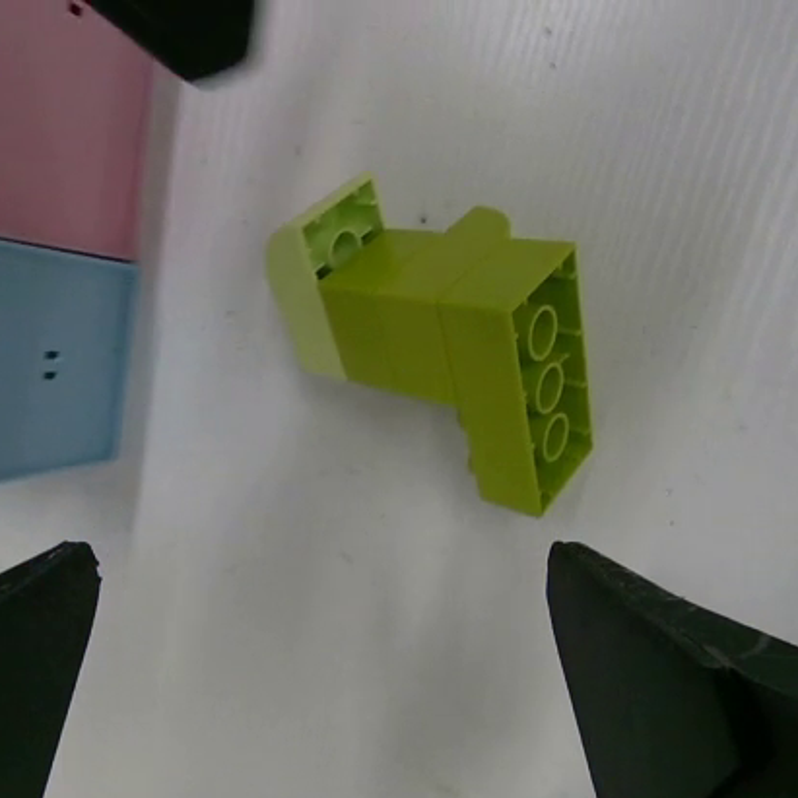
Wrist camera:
To line the gripper up with the narrow pink bin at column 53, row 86, it needs to move 0.080 m to the left.
The gripper's remaining advance to be level with the narrow pink bin is 0.150 m.
